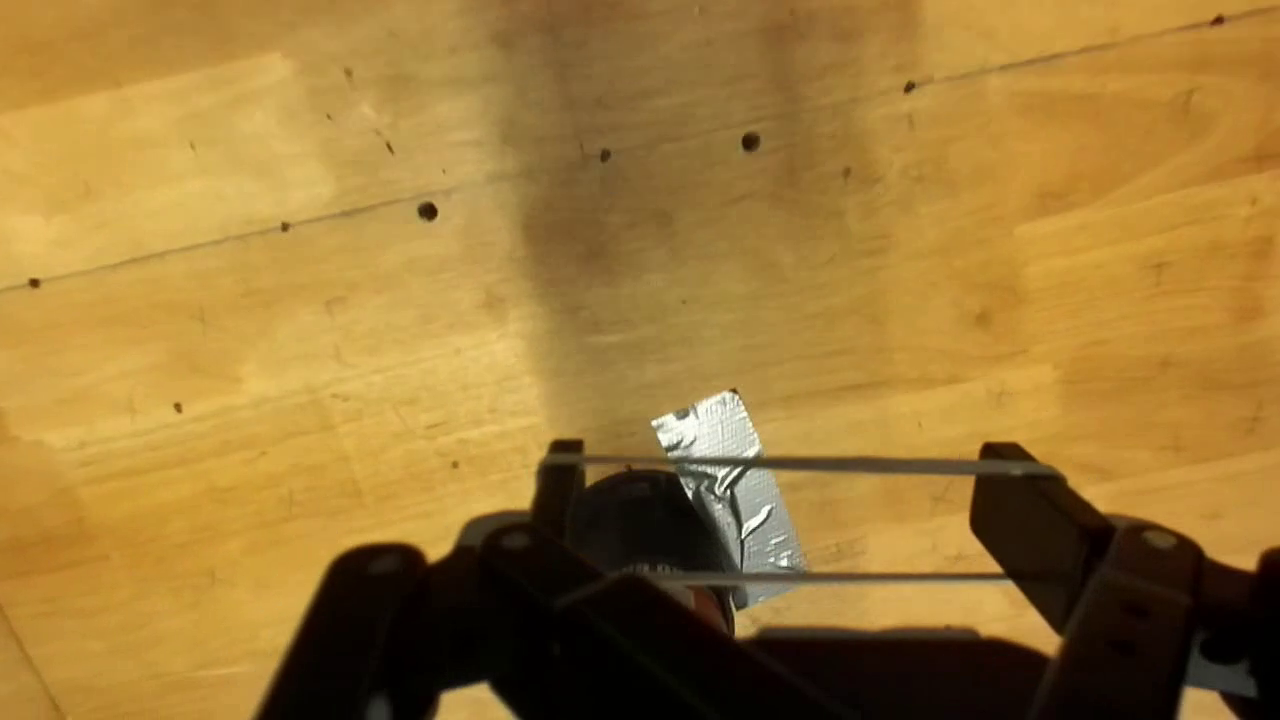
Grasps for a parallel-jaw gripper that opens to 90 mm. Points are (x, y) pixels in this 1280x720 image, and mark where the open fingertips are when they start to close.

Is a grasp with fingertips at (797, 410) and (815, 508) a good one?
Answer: Yes

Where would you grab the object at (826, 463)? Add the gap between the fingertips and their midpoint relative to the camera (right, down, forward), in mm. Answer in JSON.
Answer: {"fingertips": [[816, 433], [823, 490]], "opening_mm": 34, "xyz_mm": [94, 53, 392]}

